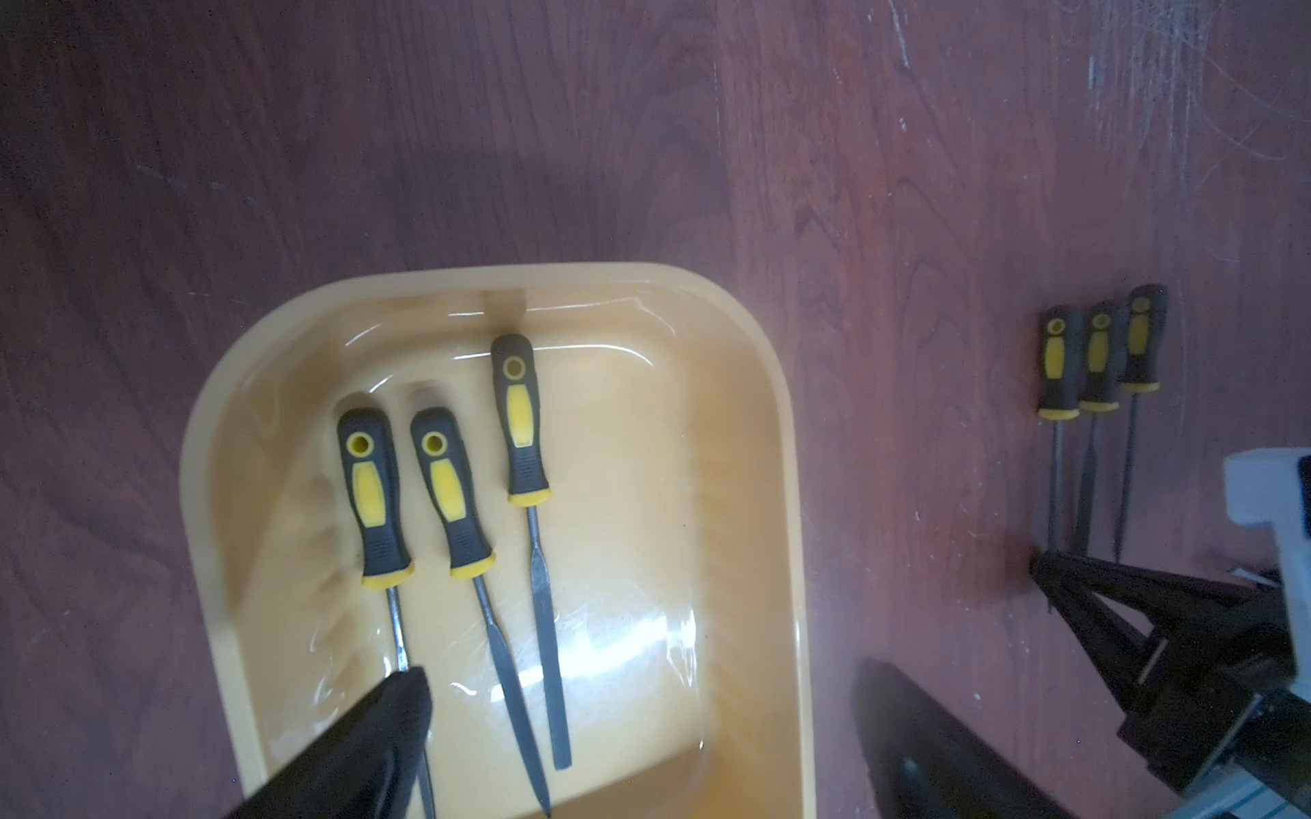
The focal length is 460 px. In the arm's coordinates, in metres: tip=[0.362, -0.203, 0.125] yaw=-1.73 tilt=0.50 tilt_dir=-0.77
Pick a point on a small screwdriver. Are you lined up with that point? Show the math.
Small screwdriver: at (362, 428)
Spot straight below the gripper: (569, 529)
Offset right in the picture ≈ -0.074 m
Offset up in the picture ≈ 0.045 m
Picture right, in the arm's axes = (cos(yaw), sin(yaw)) = (cos(-1.73), sin(-1.73)) = (-0.159, -0.987)
Picture up, in the arm's axes = (-sin(yaw), cos(yaw)) = (0.987, -0.159)
Move = offset right * picture right + offset up * picture up = -0.074 * (-0.159, -0.987) + 0.045 * (0.987, -0.159) = (0.056, 0.066) m
New position = tip + move = (0.362, -0.203) + (0.056, 0.066) = (0.418, -0.137) m
Length of the move = sqrt(0.056^2 + 0.066^2) = 0.087 m
Lined up (within 0.02 m)? 0.087 >= 0.02, so no
